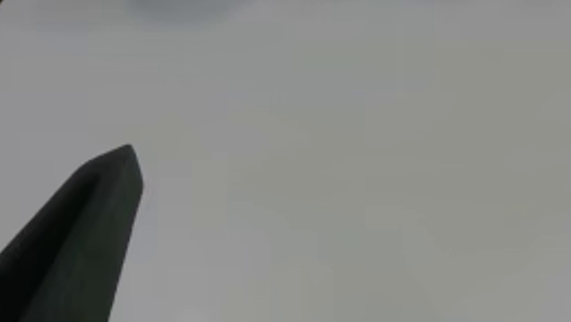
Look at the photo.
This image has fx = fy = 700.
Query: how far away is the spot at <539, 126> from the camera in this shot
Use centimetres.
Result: 35.7 centimetres
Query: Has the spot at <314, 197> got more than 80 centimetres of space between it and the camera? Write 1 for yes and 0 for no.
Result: 0
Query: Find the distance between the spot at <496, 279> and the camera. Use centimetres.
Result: 28.2 centimetres
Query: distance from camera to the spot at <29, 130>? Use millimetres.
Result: 384 millimetres
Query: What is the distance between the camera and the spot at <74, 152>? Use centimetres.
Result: 36.8 centimetres
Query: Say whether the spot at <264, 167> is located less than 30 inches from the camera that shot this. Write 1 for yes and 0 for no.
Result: 1
